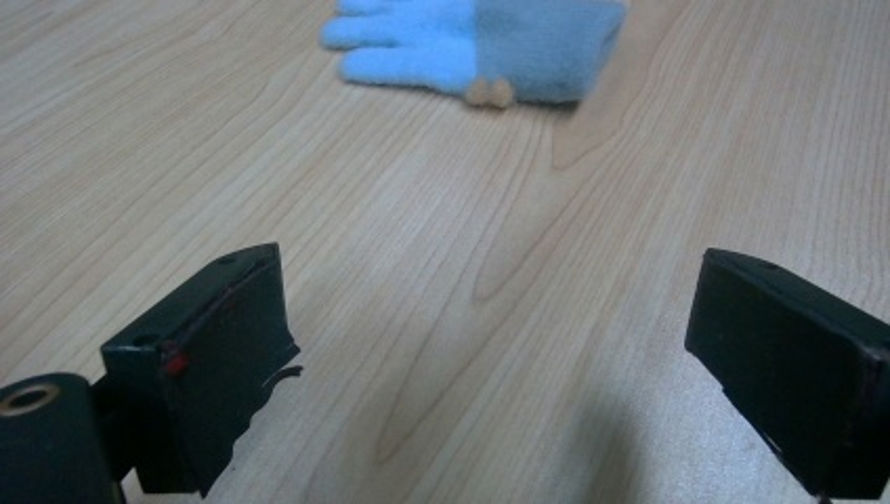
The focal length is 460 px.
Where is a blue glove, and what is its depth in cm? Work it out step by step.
Location: (492, 51)
Edge pixels: (347, 53), (609, 53)
Size in the image = 609 - 347 = 262 px
Physical size: about 11.2 cm
Depth = focal length * physical size / size in the image = 460 * 11.2 / 262 = 19.7 cm
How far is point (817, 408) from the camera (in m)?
0.07
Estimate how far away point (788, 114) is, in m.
0.17
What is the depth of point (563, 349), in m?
0.12
